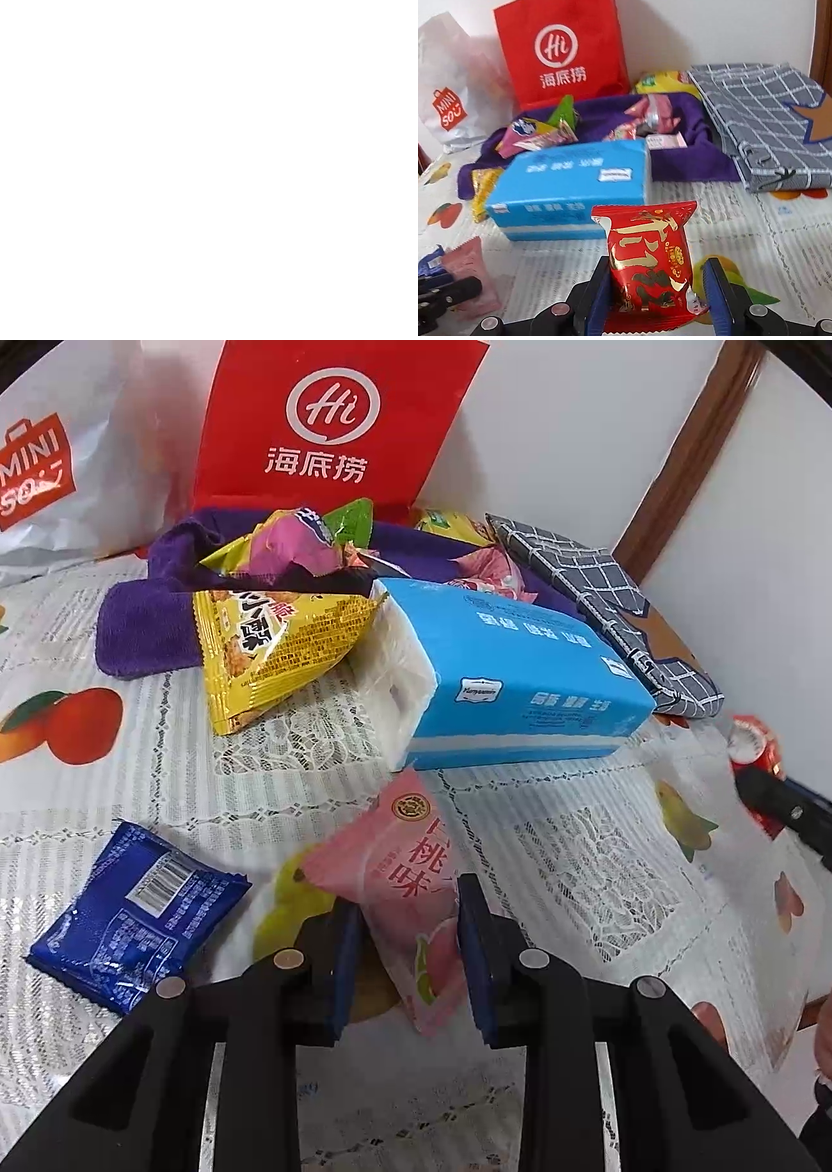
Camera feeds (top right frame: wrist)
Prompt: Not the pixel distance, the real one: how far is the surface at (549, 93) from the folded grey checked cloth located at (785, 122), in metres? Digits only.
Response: 0.426

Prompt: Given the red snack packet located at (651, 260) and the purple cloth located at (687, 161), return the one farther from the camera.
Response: purple cloth

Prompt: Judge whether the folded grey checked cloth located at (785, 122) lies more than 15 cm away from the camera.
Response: Yes

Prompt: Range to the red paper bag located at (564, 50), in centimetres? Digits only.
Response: 40.2

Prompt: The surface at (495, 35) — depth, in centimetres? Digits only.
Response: 46.8

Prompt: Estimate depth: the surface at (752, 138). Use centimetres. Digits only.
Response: 25.0

